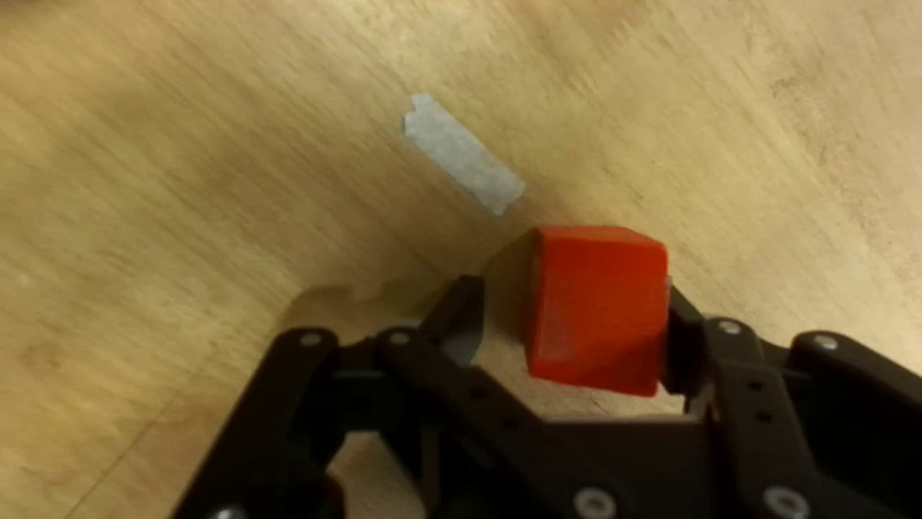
The image puts the orange block at 598,311 at a depth of 5.5 inches.
The estimated depth of the grey tape strip at 464,154 from the camera is 6.0 inches.
Side to side, the width of the grey tape strip at 464,154 is about 0.5 inches.
Straight-line distance, the grey tape strip at 464,154 to the orange block at 598,311: 2.3 inches.
